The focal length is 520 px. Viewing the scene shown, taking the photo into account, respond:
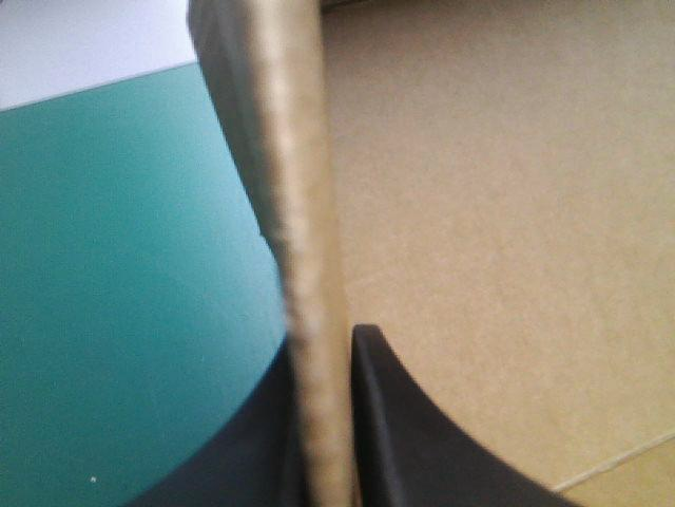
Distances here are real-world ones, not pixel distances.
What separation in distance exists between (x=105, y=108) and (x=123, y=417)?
0.898 ft

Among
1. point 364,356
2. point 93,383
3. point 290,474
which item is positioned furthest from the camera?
point 93,383

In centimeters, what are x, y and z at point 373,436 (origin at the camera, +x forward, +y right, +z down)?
(7.7, 0.6, 3.1)

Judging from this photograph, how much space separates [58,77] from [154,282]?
0.218 m

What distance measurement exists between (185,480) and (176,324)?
34.9 centimetres

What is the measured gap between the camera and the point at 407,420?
0.078 m

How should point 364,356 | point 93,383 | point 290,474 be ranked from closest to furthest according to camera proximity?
point 290,474
point 364,356
point 93,383

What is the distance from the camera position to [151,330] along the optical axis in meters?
0.394

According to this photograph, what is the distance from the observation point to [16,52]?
0.474 meters

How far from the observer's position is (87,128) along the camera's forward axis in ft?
1.552

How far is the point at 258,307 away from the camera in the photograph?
39.9cm

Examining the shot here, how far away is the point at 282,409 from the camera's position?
3.22 inches

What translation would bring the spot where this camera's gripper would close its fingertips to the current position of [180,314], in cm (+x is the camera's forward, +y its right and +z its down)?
(27.9, -11.7, 3.5)

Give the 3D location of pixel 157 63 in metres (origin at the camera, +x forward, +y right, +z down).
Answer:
(0.479, -0.160, -0.149)

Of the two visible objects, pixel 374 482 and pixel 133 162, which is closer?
pixel 374 482

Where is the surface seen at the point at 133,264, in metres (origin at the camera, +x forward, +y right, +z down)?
(0.418, -0.159, 0.029)

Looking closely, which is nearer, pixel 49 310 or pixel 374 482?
pixel 374 482

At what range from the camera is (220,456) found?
6.9 cm

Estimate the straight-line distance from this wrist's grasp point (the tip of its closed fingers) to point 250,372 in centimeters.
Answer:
27.6

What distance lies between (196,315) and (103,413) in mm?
90

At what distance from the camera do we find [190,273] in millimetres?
413

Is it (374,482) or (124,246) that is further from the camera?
(124,246)

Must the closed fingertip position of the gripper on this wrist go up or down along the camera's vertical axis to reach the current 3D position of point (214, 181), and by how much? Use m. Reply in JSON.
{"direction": "up", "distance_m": 0.072}

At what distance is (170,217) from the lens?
435 millimetres

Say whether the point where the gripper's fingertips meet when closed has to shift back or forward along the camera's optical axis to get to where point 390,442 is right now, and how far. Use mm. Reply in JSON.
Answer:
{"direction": "back", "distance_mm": 48}

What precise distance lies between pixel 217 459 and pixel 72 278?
39.5cm

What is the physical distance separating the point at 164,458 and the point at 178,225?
0.176 metres
